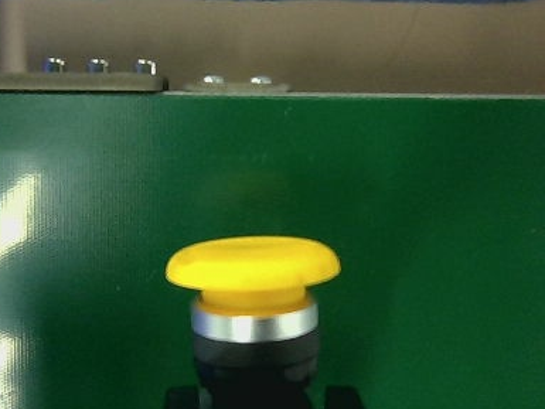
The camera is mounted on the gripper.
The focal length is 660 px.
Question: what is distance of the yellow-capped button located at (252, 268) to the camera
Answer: 5.4 in.

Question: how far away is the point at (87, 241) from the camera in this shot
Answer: 7.5 in.

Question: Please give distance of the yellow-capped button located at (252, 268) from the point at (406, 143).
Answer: 3.2 in.

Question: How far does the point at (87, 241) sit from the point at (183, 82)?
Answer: 3.7 in.

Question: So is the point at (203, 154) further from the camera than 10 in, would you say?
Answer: Nope.

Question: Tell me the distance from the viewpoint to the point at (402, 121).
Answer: 7.7 in.

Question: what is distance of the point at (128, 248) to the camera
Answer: 7.6 in.

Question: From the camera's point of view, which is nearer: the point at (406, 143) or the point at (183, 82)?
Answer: The point at (406, 143).

